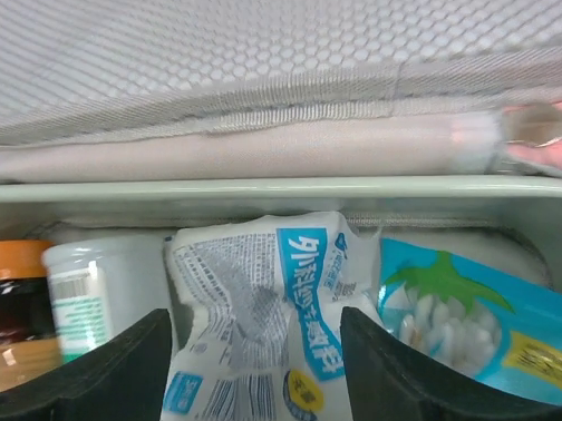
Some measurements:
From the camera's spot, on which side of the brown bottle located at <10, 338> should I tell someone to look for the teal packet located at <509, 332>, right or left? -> Right.
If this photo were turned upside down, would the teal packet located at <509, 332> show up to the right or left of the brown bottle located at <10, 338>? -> Left.
